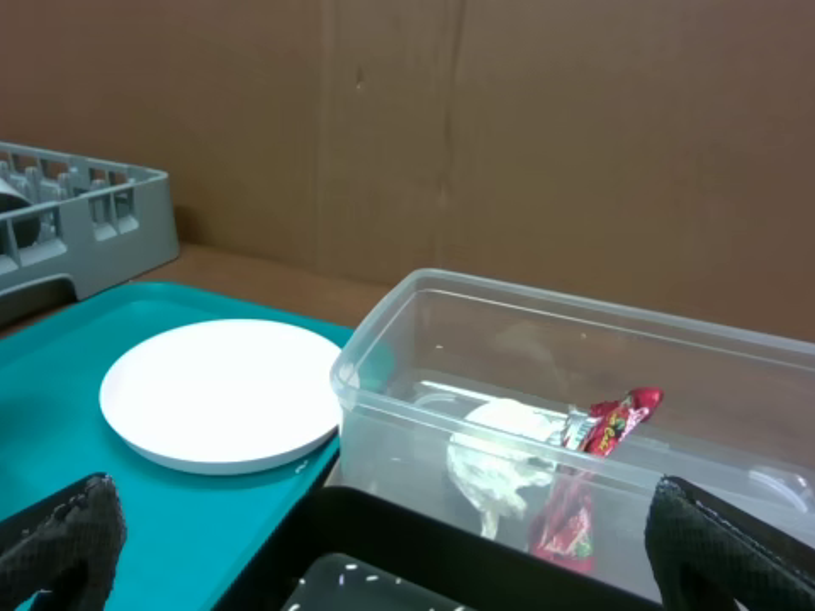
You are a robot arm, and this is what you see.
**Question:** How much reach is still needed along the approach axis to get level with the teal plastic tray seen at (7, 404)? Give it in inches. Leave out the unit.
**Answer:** 10.2

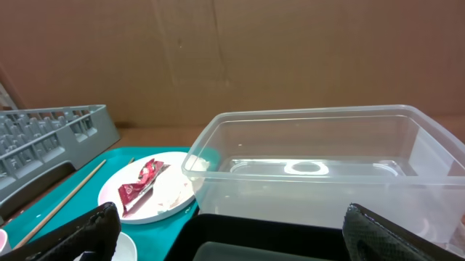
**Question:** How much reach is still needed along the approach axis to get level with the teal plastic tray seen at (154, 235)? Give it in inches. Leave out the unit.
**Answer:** 6.4

